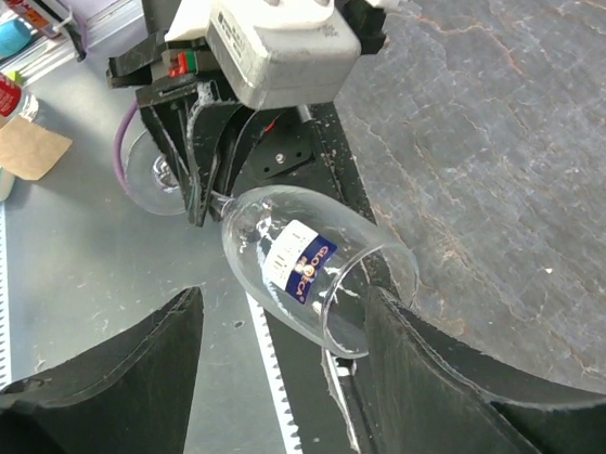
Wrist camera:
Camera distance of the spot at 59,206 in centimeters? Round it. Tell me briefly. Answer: The spot at 59,206 is at a depth of 63 cm.
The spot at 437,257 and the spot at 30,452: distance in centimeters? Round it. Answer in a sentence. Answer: Taking depth into account, the spot at 437,257 and the spot at 30,452 are 42 cm apart.
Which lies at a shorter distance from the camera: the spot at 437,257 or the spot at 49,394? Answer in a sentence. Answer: In the comparison between the spot at 437,257 and the spot at 49,394, the closer to the camera is the spot at 49,394.
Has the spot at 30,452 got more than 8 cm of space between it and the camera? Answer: no
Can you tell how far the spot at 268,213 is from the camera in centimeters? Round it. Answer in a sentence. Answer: Seen from the camera, the spot at 268,213 lies at a depth of 20 cm.
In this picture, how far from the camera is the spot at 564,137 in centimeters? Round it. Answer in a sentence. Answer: The spot at 564,137 lies at roughly 44 cm from the camera.
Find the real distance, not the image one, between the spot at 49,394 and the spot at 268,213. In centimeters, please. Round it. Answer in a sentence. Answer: The segment joining the spot at 49,394 and the spot at 268,213 has a length of 14 cm.
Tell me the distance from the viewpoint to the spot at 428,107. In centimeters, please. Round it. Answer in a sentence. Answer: Relative to the camera, the spot at 428,107 sits at a depth of 49 cm.
